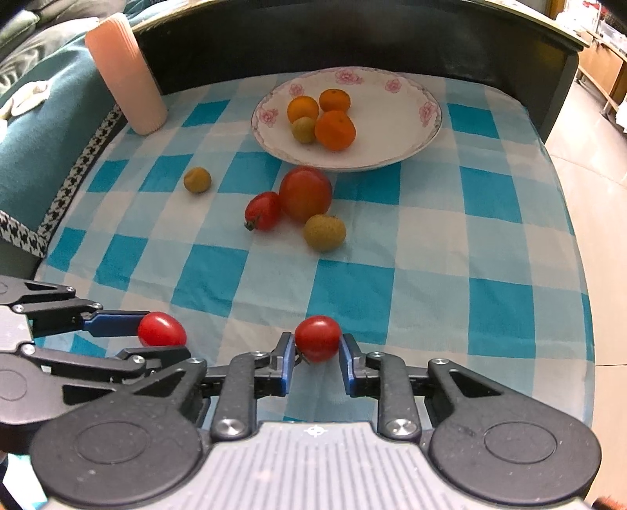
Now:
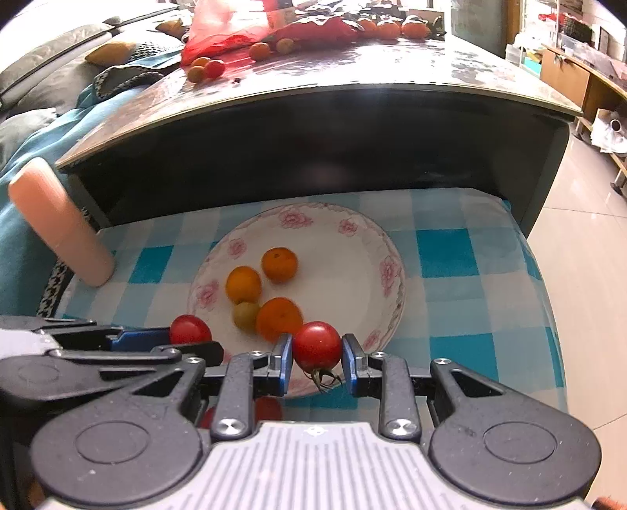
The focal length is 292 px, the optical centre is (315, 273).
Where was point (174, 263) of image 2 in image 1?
[230, 110]
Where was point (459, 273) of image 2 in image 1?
[483, 134]
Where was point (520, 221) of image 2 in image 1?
[538, 127]
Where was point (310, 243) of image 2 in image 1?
[360, 94]
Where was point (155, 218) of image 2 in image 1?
[210, 84]
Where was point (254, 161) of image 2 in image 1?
[317, 34]
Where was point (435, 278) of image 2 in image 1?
[463, 132]
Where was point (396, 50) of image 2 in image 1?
out of view
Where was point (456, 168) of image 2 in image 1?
[482, 67]
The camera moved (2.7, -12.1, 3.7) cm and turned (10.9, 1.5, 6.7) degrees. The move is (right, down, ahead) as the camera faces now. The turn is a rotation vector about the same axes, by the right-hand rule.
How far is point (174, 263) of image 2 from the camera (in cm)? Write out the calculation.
Same point in image 1: (230, 110)
Lens distortion: too large to triangulate
Estimated depth ≈ 31.7 cm
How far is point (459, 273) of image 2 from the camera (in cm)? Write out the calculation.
Same point in image 1: (483, 134)
Lens distortion: too large to triangulate
Estimated depth ≈ 24.4 cm
